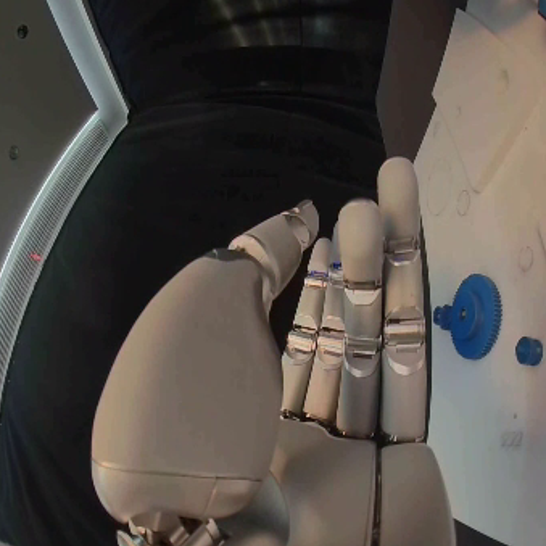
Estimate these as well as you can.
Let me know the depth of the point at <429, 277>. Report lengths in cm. 24.6 cm
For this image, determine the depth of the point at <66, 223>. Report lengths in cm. 98.2 cm
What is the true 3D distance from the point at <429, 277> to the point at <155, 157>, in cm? 127.3 cm
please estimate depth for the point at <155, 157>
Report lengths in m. 1.045 m
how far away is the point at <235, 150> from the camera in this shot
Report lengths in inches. 38.0 in
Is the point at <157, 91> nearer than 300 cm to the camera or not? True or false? true
